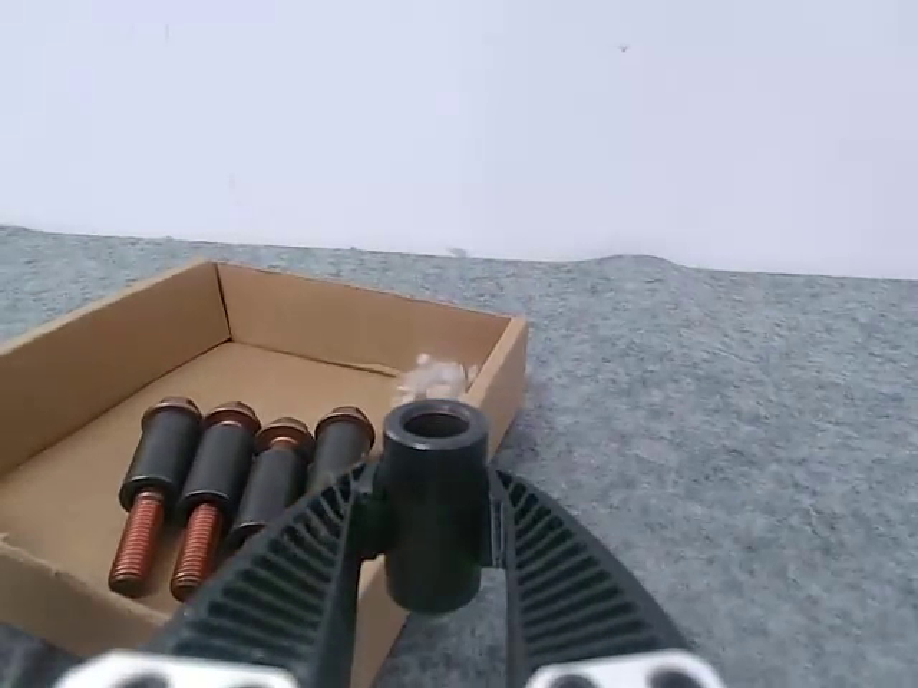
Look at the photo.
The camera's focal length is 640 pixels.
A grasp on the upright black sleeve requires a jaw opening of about 1.8 centimeters.
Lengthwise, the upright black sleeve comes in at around 3.7 centimeters.
